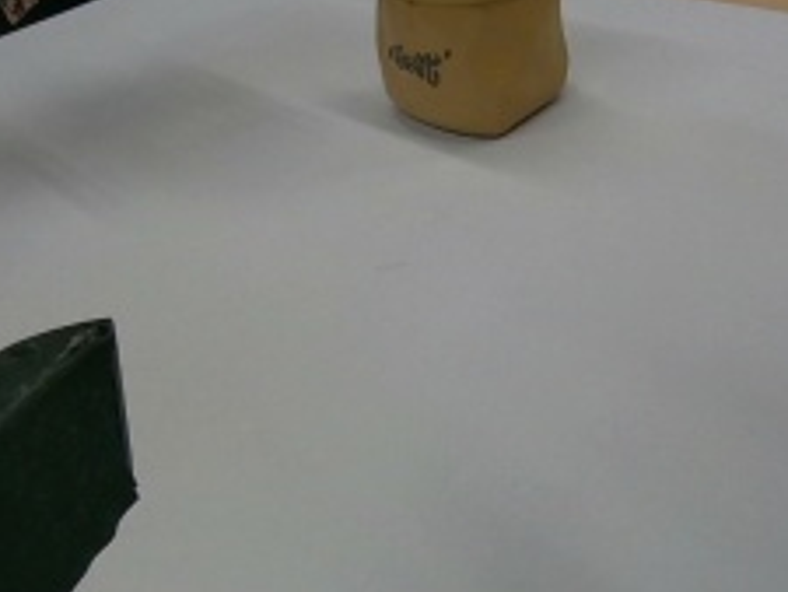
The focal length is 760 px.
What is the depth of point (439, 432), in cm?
20.9
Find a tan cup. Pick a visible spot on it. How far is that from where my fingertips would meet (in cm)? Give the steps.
Where the fingertips would meet: pixel (486, 337), depth ≈ 11.2 cm
Tan cup: pixel (471, 40), depth ≈ 29.7 cm
Forward = object depth - fingertip depth = 29.7 - 11.2 = 18.5 cm
Right of the fingertips ≈ 0.9 cm
Down from the fingertips ≈ -10.5 cm
Total distance = sqrt(forward^2 + right^2 + down^2) = sqrt(18.5^2 + 0.9^2 + (-10.5)^2) = 21.3 cm
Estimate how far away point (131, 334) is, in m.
0.263
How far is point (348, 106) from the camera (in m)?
0.371
